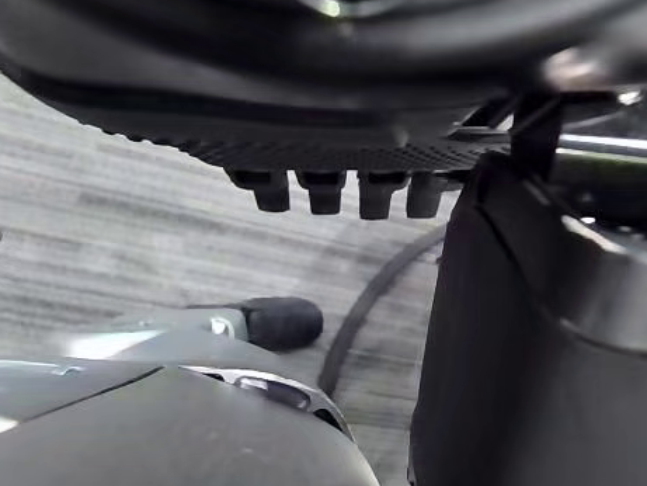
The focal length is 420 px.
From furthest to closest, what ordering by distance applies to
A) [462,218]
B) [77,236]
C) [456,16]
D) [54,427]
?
1. [77,236]
2. [54,427]
3. [462,218]
4. [456,16]

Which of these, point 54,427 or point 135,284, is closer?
point 54,427

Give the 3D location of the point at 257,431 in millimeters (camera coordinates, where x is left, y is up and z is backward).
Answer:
(15, -44, -97)

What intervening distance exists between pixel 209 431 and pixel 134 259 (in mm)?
508

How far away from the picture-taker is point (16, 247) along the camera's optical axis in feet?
1.748

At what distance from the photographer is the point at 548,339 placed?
0.042m

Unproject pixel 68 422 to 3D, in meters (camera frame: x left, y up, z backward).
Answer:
(0.052, -0.036, -0.088)

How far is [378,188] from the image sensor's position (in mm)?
117

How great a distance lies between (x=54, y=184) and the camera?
1.790 feet

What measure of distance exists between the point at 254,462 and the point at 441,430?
4.1 cm

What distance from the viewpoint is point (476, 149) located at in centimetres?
7.2

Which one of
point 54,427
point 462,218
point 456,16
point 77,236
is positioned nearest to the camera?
point 456,16

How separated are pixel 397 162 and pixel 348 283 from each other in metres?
0.514

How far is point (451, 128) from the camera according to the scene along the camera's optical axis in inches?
2.43

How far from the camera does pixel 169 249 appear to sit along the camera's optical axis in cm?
55.8

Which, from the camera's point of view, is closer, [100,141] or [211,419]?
[211,419]

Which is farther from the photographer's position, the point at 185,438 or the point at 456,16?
the point at 185,438

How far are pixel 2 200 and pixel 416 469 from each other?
2.042 feet

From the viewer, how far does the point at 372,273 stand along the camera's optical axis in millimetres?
598

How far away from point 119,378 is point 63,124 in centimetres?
54.2

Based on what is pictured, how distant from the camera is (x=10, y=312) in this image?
1.726 feet

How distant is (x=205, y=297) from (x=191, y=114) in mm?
527

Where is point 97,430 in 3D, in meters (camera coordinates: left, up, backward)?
(0.045, -0.037, -0.086)
